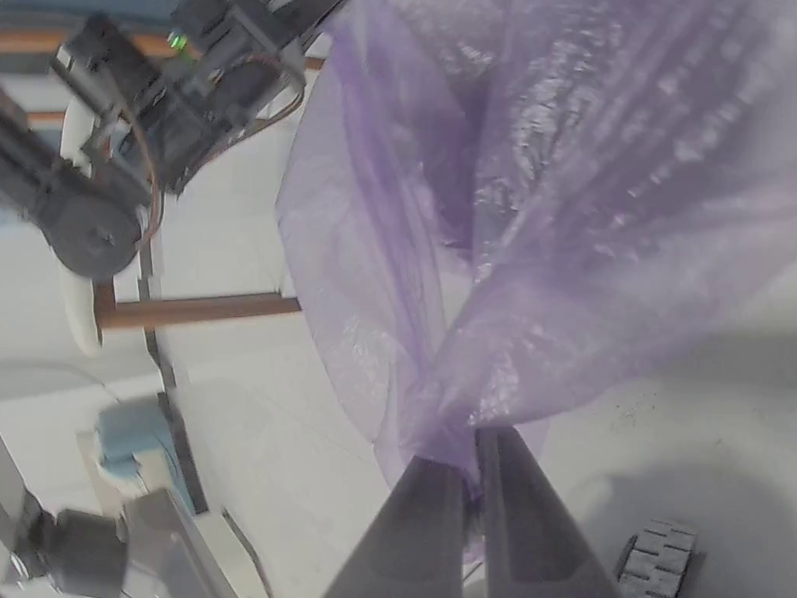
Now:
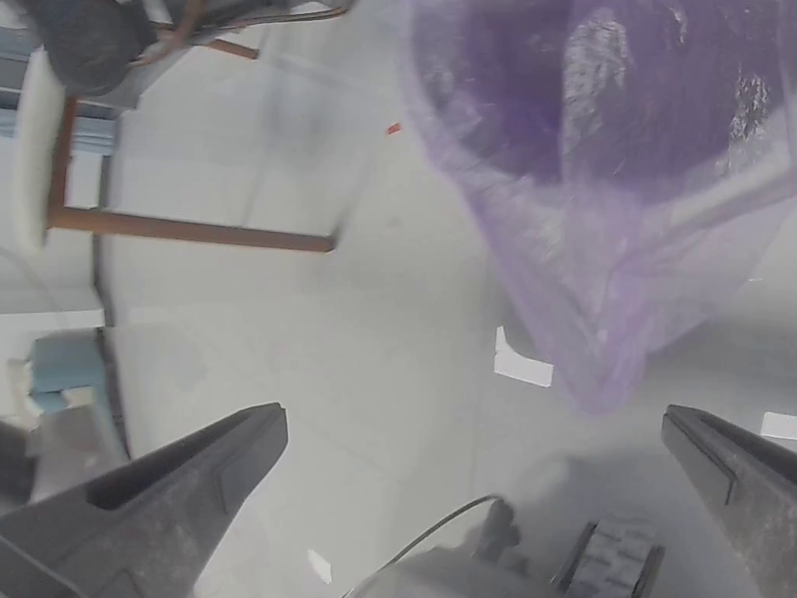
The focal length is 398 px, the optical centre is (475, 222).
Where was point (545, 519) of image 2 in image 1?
[595, 536]
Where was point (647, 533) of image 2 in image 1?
[684, 544]
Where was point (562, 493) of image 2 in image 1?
[607, 506]
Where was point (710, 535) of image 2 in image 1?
[752, 534]
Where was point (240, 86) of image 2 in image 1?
[256, 149]
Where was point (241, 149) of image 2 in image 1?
[267, 210]
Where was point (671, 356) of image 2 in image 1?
[692, 369]
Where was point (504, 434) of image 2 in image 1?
[548, 456]
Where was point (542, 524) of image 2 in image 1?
[593, 536]
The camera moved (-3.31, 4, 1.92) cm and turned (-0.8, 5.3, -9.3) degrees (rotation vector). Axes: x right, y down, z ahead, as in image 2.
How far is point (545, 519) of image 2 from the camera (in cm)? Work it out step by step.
In image 1: (595, 536)
Lens distortion: too large to triangulate
Estimated depth ≈ 38.0 cm
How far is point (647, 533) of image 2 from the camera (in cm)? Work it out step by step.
In image 1: (684, 544)
Lens distortion: too large to triangulate
Estimated depth ≈ 26.5 cm
